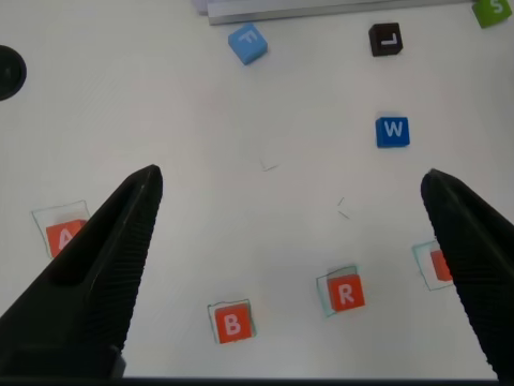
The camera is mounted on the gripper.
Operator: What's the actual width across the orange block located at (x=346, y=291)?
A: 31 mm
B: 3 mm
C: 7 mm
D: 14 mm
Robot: A: 31 mm
